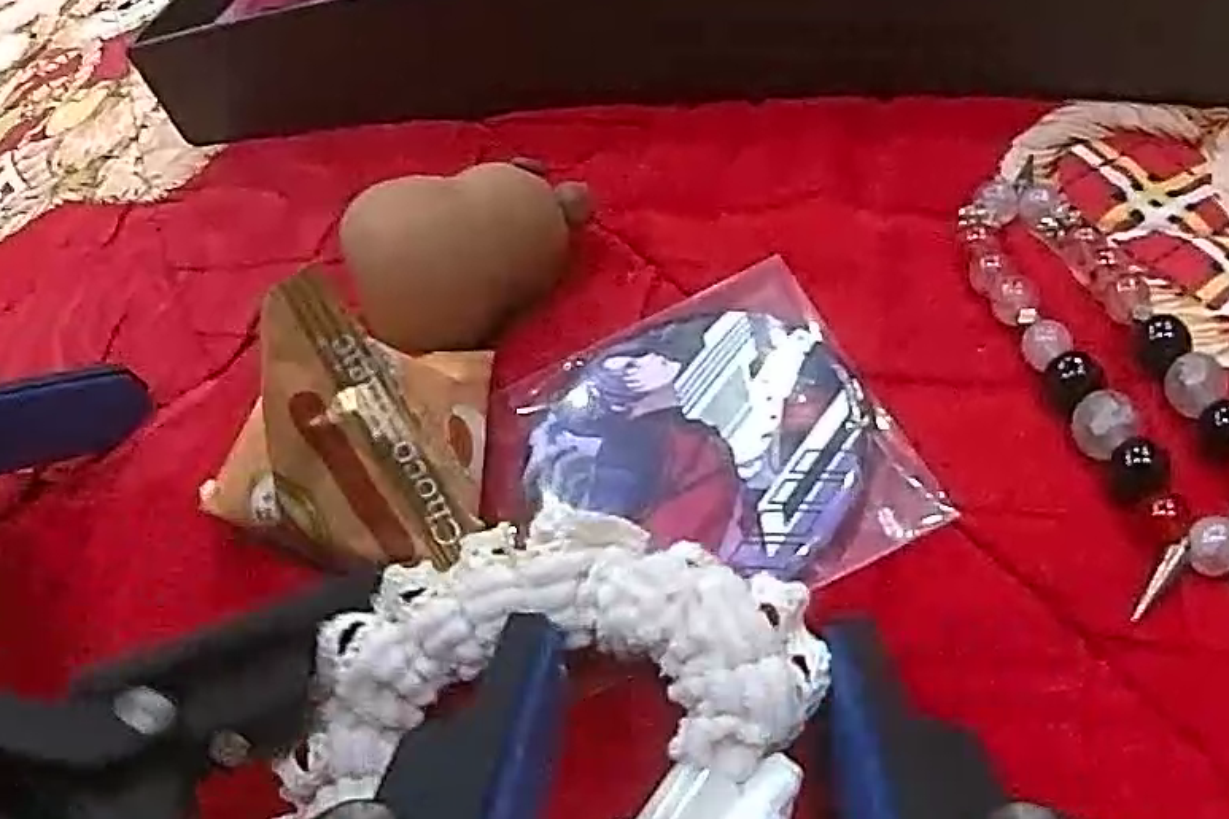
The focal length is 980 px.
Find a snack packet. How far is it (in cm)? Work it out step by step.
Position in the image: (355, 463)
Opposite edges: (322, 561), (393, 348)
Size in the image = √((393 − 322)² + (561 − 348)²) = 225 px
Physical size ≈ 3.3 cm
Depth = focal length × physical size ÷ size in the image = 980 × 3.3 ÷ 225 = 14.4 cm
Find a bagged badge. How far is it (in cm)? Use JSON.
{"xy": [725, 426], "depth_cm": 14.8}
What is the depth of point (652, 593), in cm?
11.7
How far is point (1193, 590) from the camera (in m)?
0.117
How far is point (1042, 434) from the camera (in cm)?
13.9
